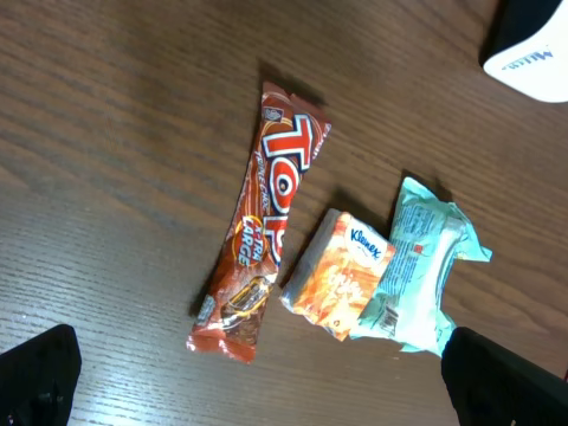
Tell me if the red snack packet at (294, 129) is further right than the fingers.
Yes
Camera frame question: should the TCP go up or down to point at the red snack packet at (294, 129)? Reply in plain English.
To face the red snack packet at (294, 129) head-on, the arm should shift in its camera frame up.
Along the tool's pointing axis, how far past the tip is the red snack packet at (294, 129)? Reply in plain English.
The axial distance from the jaws to the red snack packet at (294, 129) is 155 millimetres.
